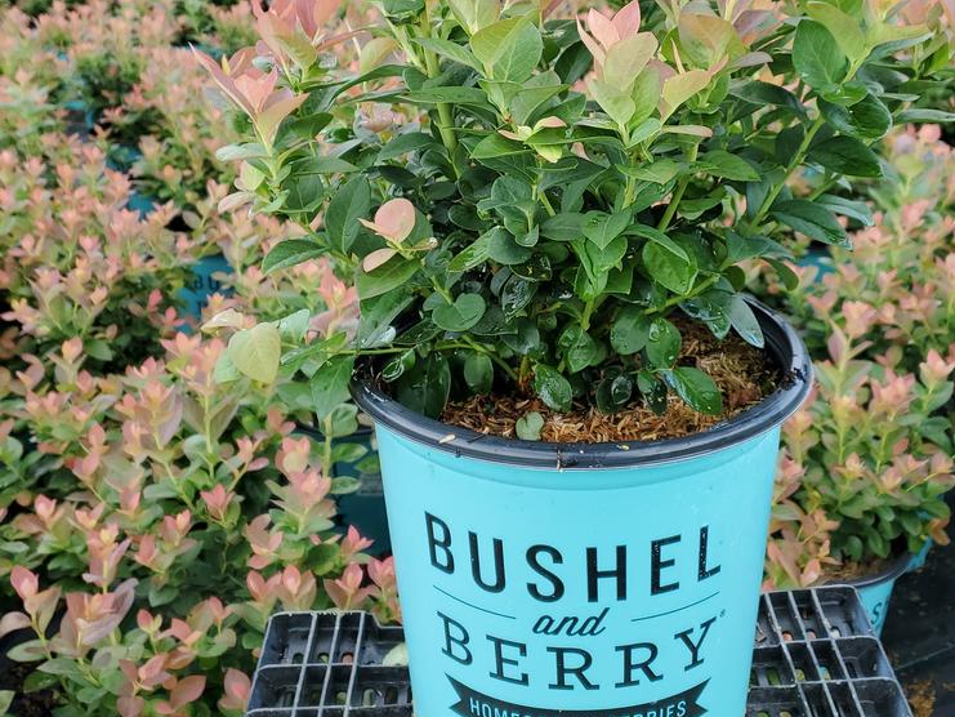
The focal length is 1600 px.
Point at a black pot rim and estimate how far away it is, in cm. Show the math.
Position in the image: (606, 451)
Edges: (370, 417), (807, 393)
Size in pixels = sqrt((807 - 370)^2 + (417 - 393)^2) = 438 px
True size ≈ 27.6 cm
Distance = focal length * true size / size in pixels = 1600 * 27.6 / 438 = 100.8 cm
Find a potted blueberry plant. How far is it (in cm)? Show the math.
Position in the image: (868, 470)
Edges: (837, 580), (868, 307)
Size in pixels = sqrt((868 - 837)^2 + (580 - 307)^2) = 275 px
True size ≈ 29.5 cm
Distance = focal length * true size / size in pixels = 1600 * 29.5 / 275 = 171.6 cm
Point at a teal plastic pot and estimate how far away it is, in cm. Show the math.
Position in the image: (581, 583)
Edges: (407, 641), (767, 521)
Size in pixels = sqrt((767 - 407)^2 + (641 - 521)^2) = 379 px
True size ≈ 25.0 cm
Distance = focal length * true size / size in pixels = 1600 * 25.0 / 379 = 105.5 cm
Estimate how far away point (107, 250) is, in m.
1.97
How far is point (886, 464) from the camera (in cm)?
172.0
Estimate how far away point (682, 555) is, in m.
1.04
